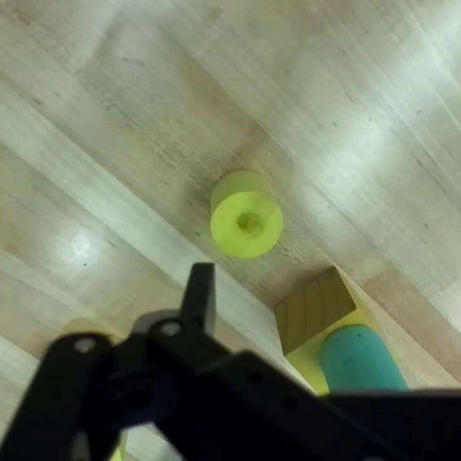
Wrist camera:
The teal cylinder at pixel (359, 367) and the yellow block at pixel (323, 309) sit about 4.7 cm from each other.
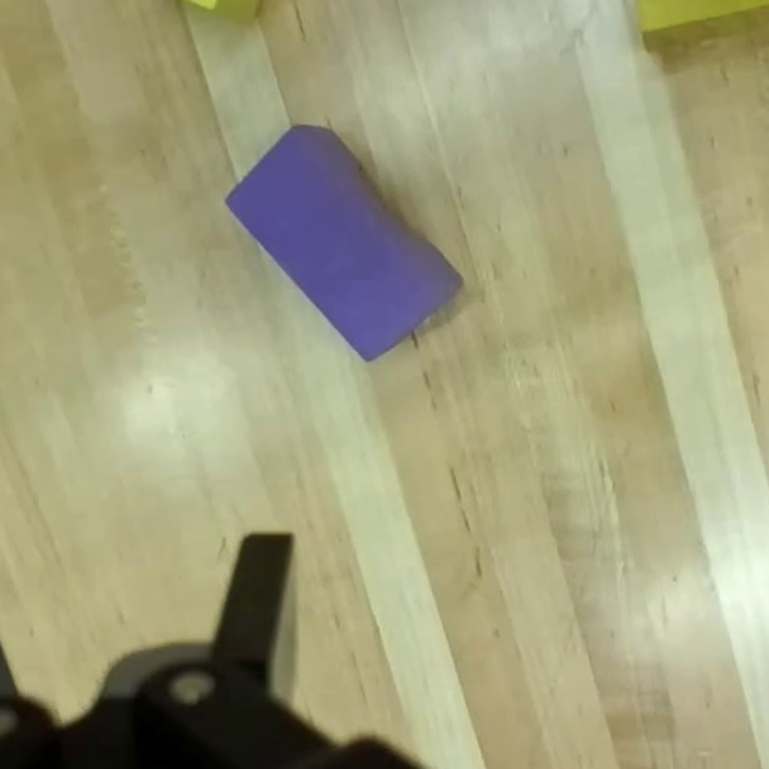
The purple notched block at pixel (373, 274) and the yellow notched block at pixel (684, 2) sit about 12.6 cm from each other.
